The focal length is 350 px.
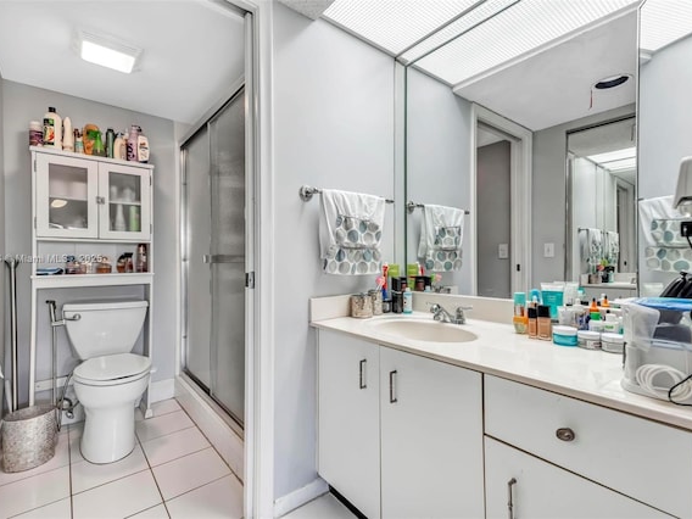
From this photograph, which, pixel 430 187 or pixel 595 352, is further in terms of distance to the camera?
pixel 430 187

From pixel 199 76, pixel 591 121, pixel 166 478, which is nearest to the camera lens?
pixel 591 121

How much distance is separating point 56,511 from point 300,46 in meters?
2.24

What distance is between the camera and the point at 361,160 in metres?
1.72

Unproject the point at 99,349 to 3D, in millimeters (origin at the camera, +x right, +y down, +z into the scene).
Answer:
(-1548, 561, 2119)

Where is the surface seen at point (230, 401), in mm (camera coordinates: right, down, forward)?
(-654, 803, 1936)

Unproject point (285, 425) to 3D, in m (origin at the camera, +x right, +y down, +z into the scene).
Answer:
(-0.25, 0.70, 1.44)

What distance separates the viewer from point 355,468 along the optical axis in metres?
1.33

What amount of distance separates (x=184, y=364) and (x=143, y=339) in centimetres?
36

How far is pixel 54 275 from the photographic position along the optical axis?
1983 millimetres

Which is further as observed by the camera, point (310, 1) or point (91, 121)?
point (91, 121)

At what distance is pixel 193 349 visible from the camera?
8.20 ft

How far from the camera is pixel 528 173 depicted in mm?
1482

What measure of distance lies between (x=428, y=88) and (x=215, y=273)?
1.67 meters

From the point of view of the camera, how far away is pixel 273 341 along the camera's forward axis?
139cm

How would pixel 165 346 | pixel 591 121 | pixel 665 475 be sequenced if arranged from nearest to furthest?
pixel 665 475 < pixel 591 121 < pixel 165 346

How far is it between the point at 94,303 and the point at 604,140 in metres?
2.72

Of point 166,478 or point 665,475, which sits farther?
point 166,478

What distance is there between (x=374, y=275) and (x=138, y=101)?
1981 mm

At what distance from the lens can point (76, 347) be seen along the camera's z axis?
2057 mm

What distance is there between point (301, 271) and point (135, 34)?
1.39 m

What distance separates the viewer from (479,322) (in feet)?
5.04

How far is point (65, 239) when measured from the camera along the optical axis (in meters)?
2.02
